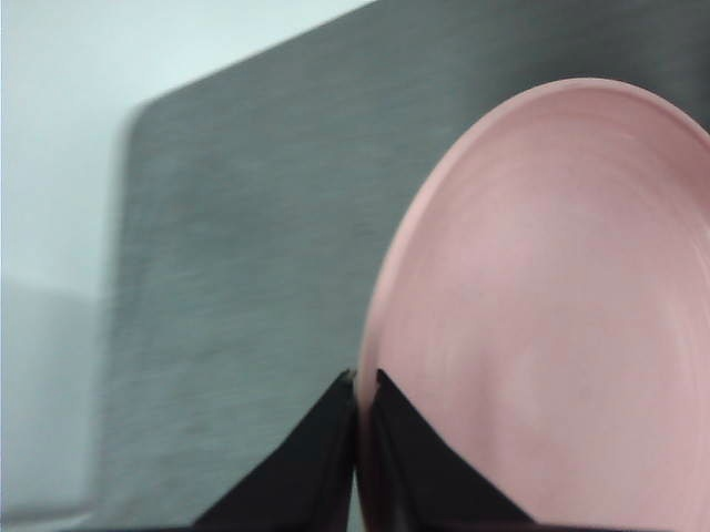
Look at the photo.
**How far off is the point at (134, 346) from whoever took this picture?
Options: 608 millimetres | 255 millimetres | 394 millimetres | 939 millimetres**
608 millimetres

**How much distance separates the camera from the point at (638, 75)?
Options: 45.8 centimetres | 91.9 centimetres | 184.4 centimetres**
45.8 centimetres

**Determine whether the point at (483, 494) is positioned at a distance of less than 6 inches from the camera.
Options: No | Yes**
Yes

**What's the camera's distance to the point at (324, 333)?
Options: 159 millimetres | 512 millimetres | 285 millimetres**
512 millimetres

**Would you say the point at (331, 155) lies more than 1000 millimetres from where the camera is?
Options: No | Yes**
No

